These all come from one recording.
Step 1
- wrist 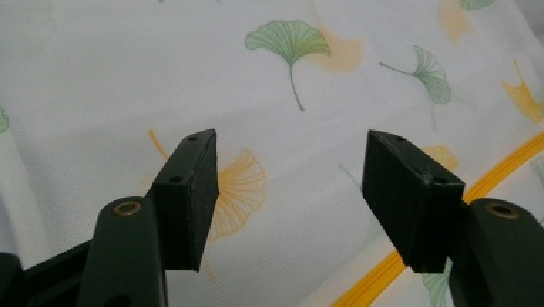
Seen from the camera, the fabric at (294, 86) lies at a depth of 18.2 centimetres.
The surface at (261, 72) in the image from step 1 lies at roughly 17.7 centimetres from the camera.
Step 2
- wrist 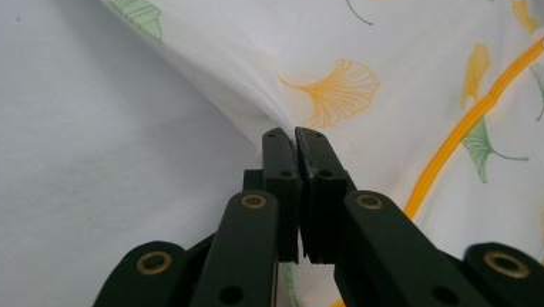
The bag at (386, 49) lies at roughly 20.1 centimetres from the camera.
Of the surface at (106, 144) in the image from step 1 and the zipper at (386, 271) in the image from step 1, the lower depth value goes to the surface at (106, 144) in the image from step 1.
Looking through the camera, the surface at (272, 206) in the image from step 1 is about 15.4 centimetres away.
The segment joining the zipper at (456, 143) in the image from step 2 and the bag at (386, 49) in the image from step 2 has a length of 7.8 centimetres.
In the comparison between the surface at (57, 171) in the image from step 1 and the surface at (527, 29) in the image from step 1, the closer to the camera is the surface at (57, 171) in the image from step 1.
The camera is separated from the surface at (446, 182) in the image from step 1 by 7.4 centimetres.
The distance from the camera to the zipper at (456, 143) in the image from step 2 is 21.0 centimetres.
